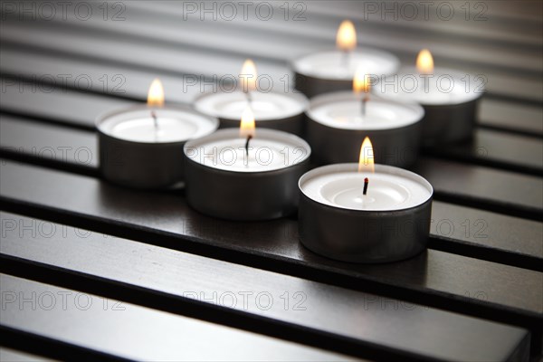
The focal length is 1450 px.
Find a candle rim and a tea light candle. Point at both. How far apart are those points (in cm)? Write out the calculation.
Candle rim: pixel (356, 170), depth ≈ 42.7 cm
Tea light candle: pixel (364, 211), depth ≈ 38.9 cm
Difference across the image ≈ 1.1 cm
Depth difference = 42.7 − 38.9 = 3.8 cm
Straight-line distance = √(difference across the image² + depth difference²) = √(1.1² + 3.8²) = 4.0 cm
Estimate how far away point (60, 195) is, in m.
0.439
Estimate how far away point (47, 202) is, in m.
0.434
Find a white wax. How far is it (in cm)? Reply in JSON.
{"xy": [378, 188], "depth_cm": 41.4}
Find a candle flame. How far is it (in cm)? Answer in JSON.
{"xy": [366, 157], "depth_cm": 42.2}
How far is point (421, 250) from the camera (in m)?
0.403
